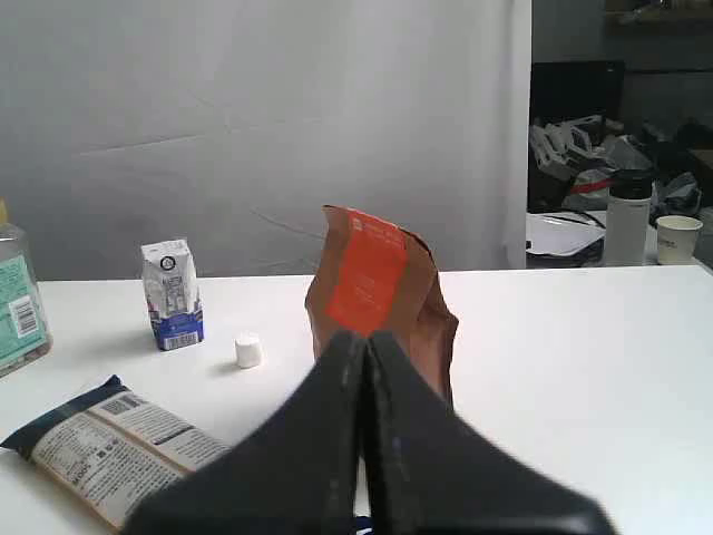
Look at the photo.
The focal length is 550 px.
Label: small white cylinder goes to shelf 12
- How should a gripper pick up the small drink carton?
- Grip it gently by its two opposite sides and keep it upright so that it isn't crushed.
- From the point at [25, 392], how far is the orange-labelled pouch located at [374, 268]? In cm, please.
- about 37.4 centimetres
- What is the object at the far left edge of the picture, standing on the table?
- It is a clear bottle with a green and white label.
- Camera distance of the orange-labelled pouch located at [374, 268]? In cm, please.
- about 35.7 centimetres
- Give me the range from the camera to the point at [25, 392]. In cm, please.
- about 51.2 centimetres
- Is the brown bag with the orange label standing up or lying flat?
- The brown bag is standing upright on the table.
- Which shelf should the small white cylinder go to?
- Shelf 12
